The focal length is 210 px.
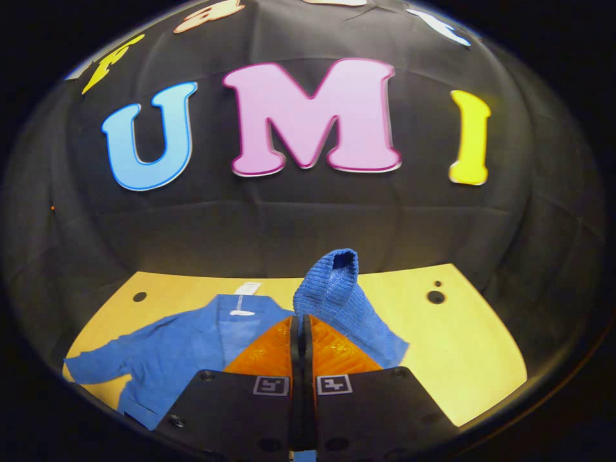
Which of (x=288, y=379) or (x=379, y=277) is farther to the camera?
(x=379, y=277)

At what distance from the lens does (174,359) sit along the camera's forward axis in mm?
256

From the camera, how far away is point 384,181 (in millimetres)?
437

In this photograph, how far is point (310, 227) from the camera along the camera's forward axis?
509mm

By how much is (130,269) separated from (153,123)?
0.642 meters

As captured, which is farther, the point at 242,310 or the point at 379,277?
the point at 379,277

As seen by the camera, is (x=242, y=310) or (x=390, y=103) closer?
(x=390, y=103)

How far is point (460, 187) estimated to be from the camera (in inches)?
17.22

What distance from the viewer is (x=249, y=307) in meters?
0.456

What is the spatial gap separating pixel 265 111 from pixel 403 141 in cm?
30.8

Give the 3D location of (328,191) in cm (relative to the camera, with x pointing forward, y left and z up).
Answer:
(45.7, -4.6, 10.1)

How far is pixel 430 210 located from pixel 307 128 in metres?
0.382

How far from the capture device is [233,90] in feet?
1.105

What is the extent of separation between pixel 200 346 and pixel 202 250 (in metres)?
0.327

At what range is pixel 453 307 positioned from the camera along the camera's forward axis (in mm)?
402

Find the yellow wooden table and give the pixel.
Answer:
(461, 346)

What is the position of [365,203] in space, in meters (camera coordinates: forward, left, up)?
(0.471, -0.136, 0.073)

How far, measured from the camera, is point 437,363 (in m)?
0.258
